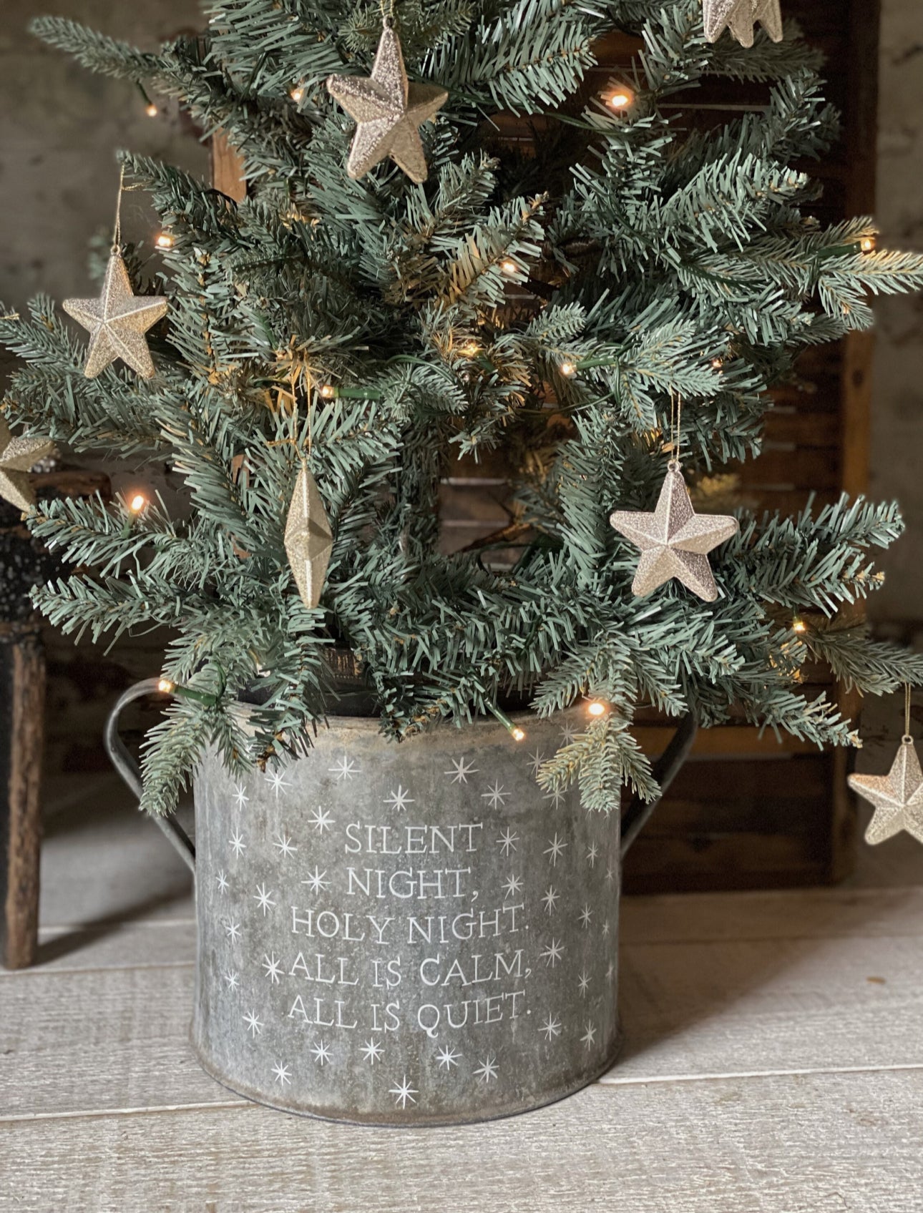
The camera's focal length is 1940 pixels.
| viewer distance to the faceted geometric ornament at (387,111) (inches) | 37.3 |
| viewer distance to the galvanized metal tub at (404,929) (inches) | 42.9 |
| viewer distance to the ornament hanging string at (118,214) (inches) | 42.5 |
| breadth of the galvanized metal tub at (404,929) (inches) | 8.7 |
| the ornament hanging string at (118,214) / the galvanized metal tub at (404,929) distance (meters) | 0.430 |
